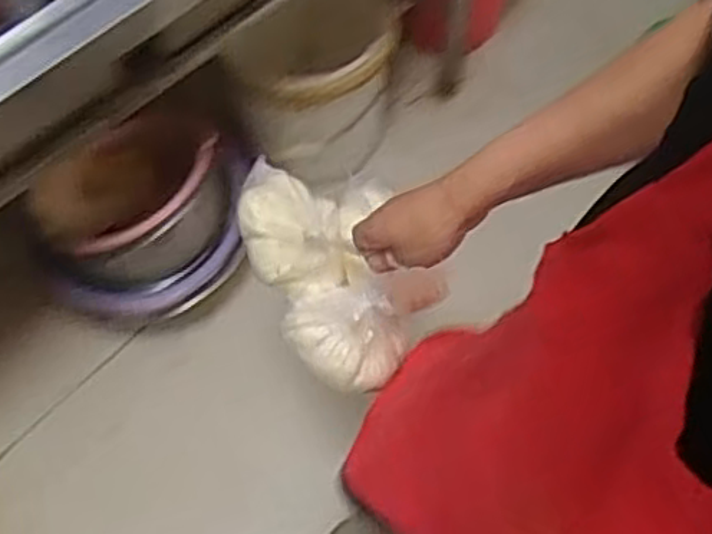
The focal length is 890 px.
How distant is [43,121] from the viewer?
94.8cm

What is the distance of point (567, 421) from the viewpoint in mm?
368

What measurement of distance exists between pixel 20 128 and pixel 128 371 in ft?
2.212

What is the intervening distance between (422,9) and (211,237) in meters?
0.555

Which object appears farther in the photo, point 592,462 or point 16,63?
point 16,63

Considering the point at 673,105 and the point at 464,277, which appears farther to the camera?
the point at 464,277

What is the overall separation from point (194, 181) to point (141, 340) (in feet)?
1.119

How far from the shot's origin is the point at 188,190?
1.336 metres

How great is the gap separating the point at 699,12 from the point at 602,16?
137.8 centimetres

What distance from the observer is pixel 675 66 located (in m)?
0.541

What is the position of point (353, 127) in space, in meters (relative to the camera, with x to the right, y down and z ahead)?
(-0.004, -0.243, 1.552)

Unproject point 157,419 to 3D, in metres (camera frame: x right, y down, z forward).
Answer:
(-0.338, 0.260, 1.508)

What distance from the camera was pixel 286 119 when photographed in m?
1.453

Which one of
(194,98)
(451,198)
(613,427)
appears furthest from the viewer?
(194,98)

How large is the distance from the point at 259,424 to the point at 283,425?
42 millimetres

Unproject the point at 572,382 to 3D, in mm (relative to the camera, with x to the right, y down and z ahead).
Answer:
(88, 47, 366)

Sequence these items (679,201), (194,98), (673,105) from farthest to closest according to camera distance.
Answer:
1. (194,98)
2. (673,105)
3. (679,201)

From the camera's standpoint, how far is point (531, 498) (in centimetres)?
41.0

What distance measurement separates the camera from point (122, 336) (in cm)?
152.7

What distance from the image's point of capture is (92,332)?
1533 mm

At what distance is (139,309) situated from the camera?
1416mm

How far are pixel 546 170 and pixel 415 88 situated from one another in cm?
113.8

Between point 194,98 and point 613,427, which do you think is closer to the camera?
point 613,427
